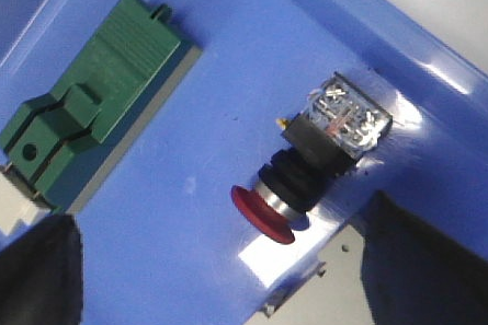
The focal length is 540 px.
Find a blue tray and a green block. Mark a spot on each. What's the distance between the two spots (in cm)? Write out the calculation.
Blue tray: pixel (277, 18), depth ≈ 27.7 cm
Green block: pixel (65, 138), depth ≈ 26.4 cm
Gap across the image ≈ 12.2 cm
Depth gap = 27.7 - 26.4 = 1.3 cm
Distance = sqrt(gap across the image^2 + depth gap^2) = sqrt(12.2^2 + 1.3^2) = 12.3 cm
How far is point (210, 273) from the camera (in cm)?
28.3
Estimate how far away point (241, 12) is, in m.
0.283
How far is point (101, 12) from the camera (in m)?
0.310
